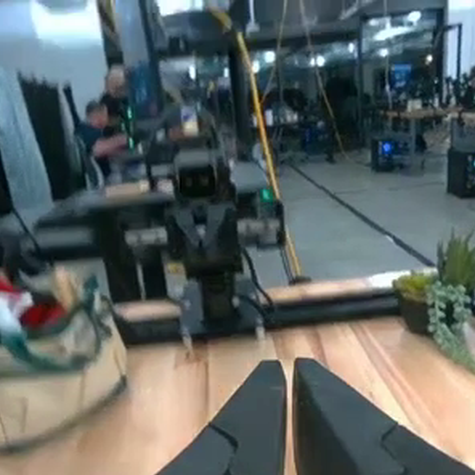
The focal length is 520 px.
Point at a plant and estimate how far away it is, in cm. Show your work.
Location: (466, 262)
Endpoints: (467, 235), (467, 291)
Apparent size = 291 - 235 = 56 px
Physical size ~ 7.6 cm
Distance from the camera = focal length * physical size / apparent size = 520 * 7.6 / 56 = 70.6 cm
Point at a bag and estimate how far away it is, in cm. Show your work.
Location: (28, 377)
Endpoints: (11, 294), (52, 434)
Apparent size = sqrt((52 - 11)**2 + (434 - 294)**2) = 146 px
Physical size ~ 15.7 cm
Distance from the camera = focal length * physical size / apparent size = 520 * 15.7 / 146 = 55.9 cm
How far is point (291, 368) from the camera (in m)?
0.624
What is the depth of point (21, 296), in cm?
55.1
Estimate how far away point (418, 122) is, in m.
6.466
